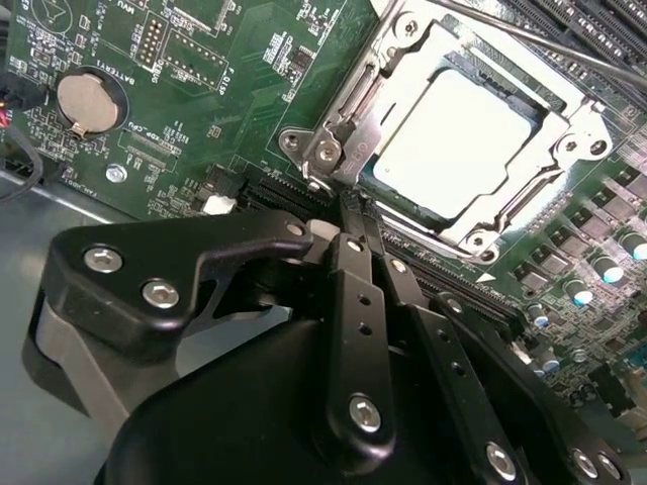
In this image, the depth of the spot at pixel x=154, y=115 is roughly 14.1 cm.
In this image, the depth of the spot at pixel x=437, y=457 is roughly 6.8 cm.
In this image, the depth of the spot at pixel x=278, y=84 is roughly 13.4 cm.
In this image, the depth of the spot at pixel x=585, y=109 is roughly 13.2 cm.
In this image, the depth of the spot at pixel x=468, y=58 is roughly 12.4 cm.
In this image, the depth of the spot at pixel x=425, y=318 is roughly 9.7 cm.
